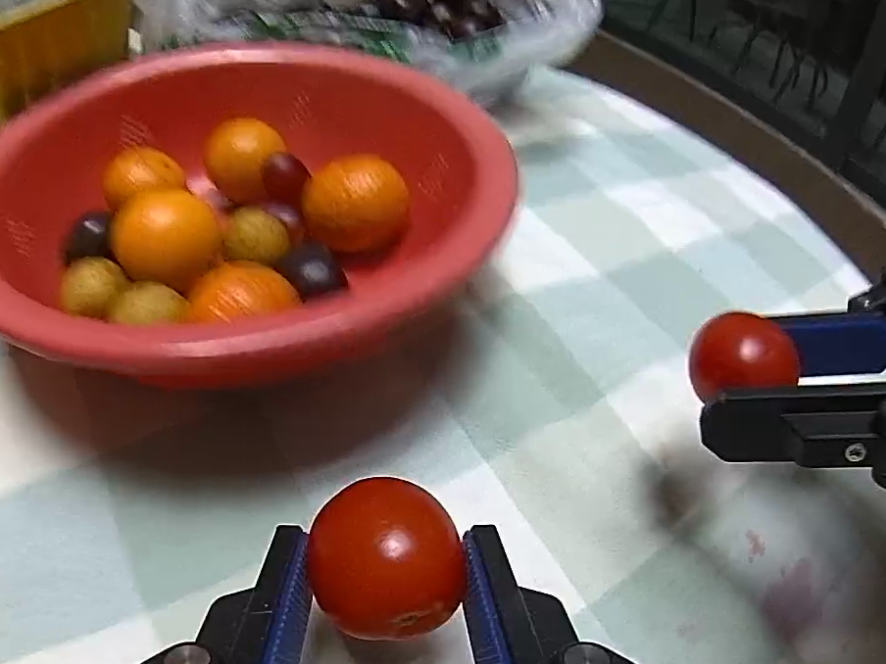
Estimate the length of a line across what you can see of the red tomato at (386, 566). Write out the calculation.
Physical span ≈ 3.3 cm
Edge pixels: (386, 477), (386, 641)
Apparent span = 641 - 477 = 164 px
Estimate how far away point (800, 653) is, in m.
0.144
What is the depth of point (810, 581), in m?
0.160
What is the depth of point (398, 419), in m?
0.188
